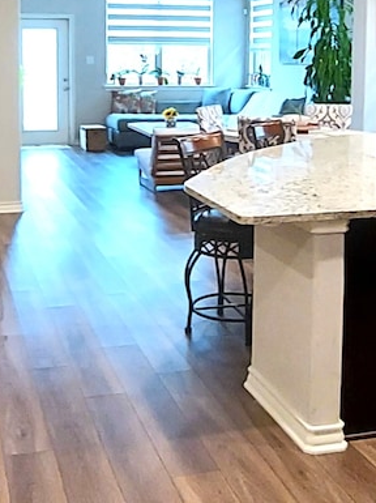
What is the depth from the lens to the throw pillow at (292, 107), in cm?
1065.6
